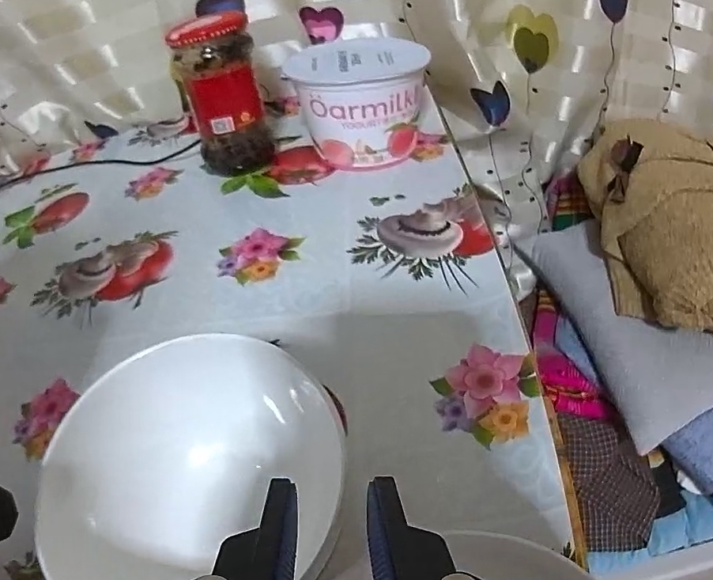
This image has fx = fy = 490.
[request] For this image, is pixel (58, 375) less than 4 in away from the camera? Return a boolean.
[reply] False
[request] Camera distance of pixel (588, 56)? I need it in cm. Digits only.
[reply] 41.8
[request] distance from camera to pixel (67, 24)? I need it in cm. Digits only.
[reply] 39.0
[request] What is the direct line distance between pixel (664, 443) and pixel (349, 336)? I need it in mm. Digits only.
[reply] 394
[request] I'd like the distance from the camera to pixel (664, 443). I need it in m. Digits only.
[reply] 0.425
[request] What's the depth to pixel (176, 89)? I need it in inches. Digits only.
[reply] 19.2
